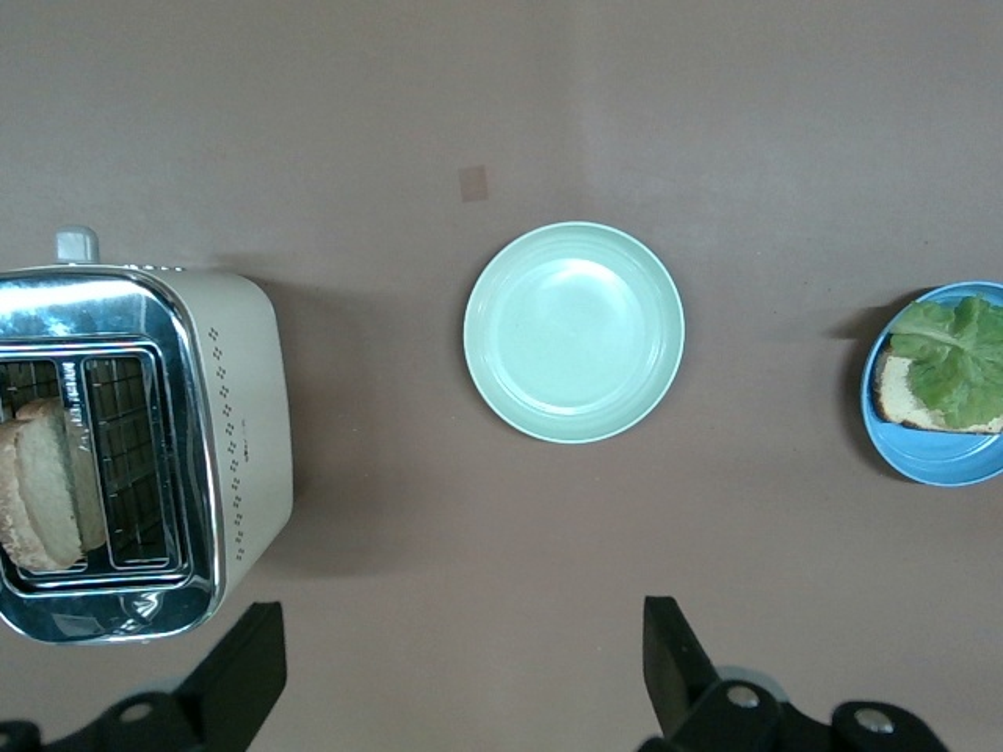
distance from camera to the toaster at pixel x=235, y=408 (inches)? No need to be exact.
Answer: Roughly 17 in.
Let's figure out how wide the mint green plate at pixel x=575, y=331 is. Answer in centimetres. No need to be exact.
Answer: Roughly 20 cm.
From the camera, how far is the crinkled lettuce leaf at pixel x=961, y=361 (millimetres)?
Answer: Roughly 569 mm.
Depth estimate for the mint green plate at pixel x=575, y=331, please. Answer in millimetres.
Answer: Roughly 562 mm.
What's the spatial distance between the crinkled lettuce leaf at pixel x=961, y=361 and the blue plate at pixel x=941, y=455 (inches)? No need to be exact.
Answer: Roughly 4 in.
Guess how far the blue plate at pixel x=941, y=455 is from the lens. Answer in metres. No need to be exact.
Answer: Roughly 0.60 m.
